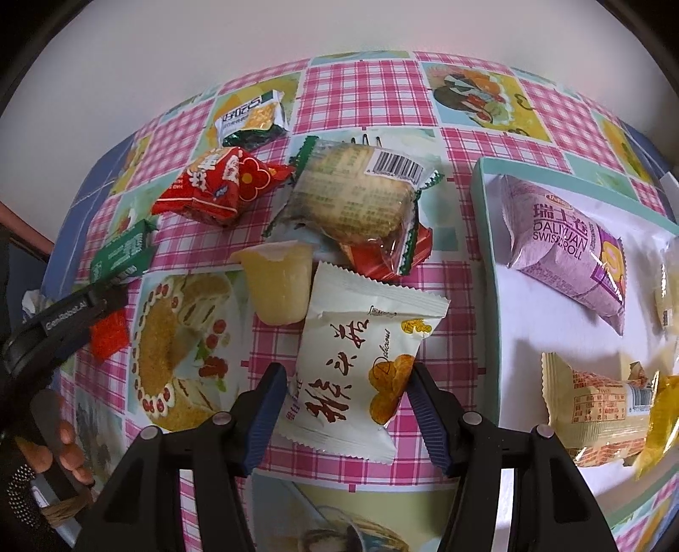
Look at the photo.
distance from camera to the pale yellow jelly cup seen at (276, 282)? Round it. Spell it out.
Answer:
twelve centimetres
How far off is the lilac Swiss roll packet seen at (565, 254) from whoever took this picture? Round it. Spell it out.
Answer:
nine centimetres
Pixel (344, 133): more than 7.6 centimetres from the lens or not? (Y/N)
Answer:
Y
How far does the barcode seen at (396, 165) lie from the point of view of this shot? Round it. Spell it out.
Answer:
eleven centimetres
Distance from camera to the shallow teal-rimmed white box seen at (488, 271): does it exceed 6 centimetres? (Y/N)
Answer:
Y
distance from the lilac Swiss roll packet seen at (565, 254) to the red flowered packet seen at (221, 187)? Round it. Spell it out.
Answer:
eighteen centimetres
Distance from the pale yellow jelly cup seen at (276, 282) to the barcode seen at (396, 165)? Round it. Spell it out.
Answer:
eight centimetres
